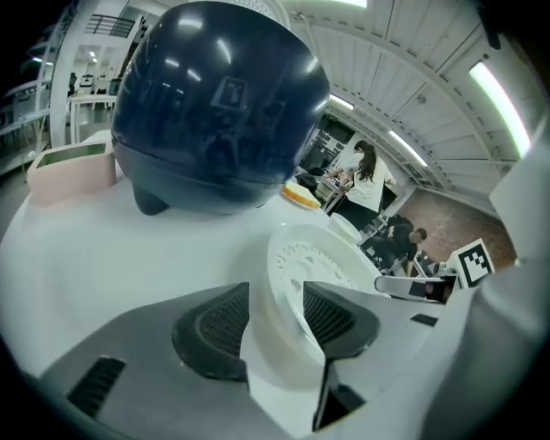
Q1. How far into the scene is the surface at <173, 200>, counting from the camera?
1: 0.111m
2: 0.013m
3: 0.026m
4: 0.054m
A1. 1: 0.111m

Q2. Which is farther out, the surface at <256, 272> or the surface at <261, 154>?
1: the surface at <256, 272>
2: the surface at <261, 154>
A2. 1: the surface at <256, 272>

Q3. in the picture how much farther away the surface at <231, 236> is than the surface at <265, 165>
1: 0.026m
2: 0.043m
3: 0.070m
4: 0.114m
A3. 2: 0.043m

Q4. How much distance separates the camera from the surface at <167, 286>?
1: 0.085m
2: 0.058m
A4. 1: 0.085m

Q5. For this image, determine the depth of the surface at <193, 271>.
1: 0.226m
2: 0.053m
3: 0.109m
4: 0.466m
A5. 3: 0.109m

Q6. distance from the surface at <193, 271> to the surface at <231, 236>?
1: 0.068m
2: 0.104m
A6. 1: 0.068m

